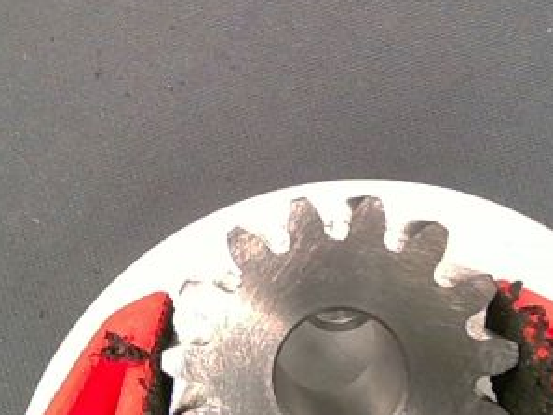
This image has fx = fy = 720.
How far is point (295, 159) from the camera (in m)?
0.142
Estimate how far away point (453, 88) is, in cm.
14.3
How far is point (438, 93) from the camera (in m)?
0.143
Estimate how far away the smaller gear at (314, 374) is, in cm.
8.0
